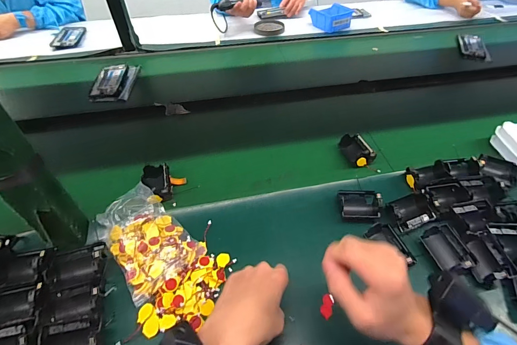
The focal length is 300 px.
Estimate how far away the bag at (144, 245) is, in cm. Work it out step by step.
Endpoints: (115, 200), (175, 277)
True span ~ 15.2 cm
Span in the image = sqrt((175 - 115)**2 + (277 - 200)**2) = 98 px
Depth = focal length * true span / span in the image = 300 * 15.2 / 98 = 46.5 cm
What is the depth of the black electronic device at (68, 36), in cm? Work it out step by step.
Endpoints: (51, 40), (84, 37)
True span ~ 11.7 cm
Span in the image = sqrt((84 - 51)**2 + (40 - 37)**2) = 33 px
Depth = focal length * true span / span in the image = 300 * 11.7 / 33 = 106.4 cm
